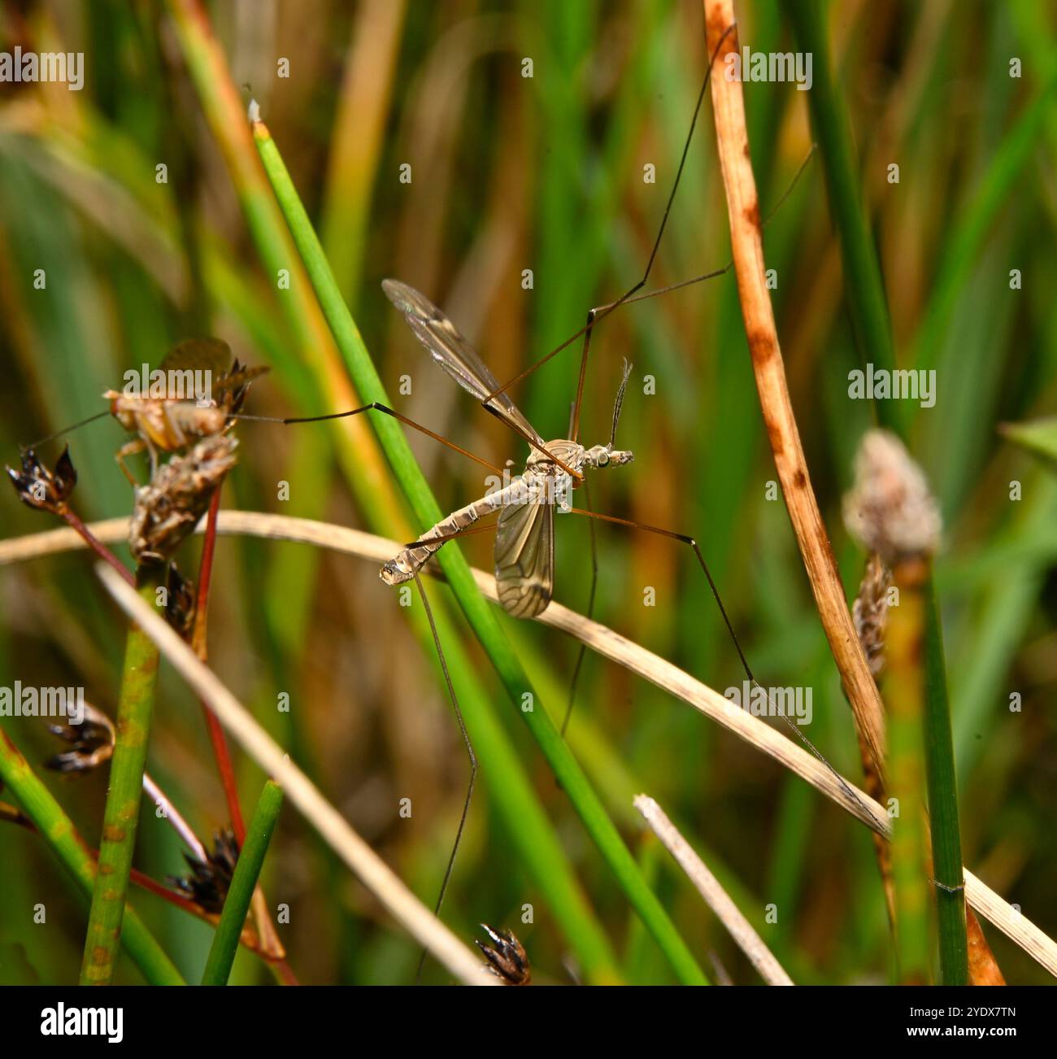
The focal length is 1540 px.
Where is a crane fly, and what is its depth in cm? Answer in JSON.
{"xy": [520, 493], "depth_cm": 11.6}
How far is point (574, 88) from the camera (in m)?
0.129
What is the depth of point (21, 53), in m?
0.143
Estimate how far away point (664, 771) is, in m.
0.146
